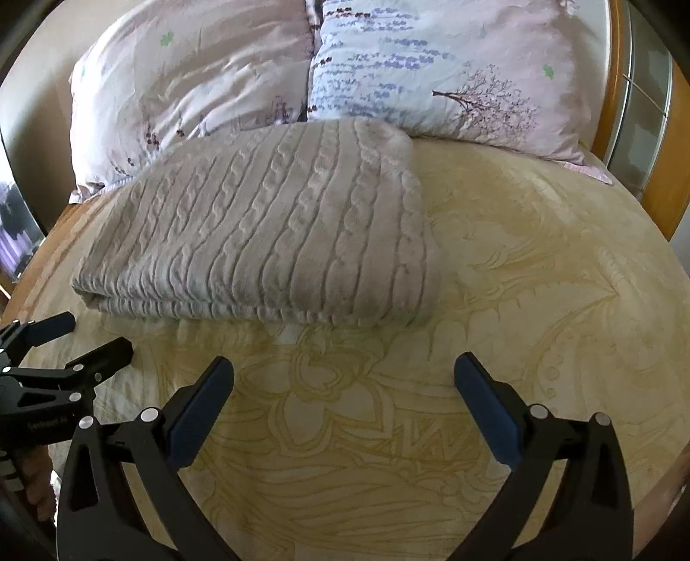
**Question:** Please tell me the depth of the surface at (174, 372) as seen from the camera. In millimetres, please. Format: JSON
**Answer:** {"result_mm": 108}

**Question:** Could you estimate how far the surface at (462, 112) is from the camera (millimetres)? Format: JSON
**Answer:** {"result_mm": 232}

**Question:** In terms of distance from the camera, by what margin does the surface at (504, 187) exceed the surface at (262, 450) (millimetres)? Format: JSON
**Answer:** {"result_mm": 113}

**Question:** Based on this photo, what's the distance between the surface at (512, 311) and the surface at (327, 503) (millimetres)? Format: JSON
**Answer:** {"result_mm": 131}

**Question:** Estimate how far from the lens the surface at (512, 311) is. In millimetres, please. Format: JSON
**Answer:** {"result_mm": 125}

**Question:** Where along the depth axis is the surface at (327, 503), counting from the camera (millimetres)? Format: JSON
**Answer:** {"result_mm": 79}

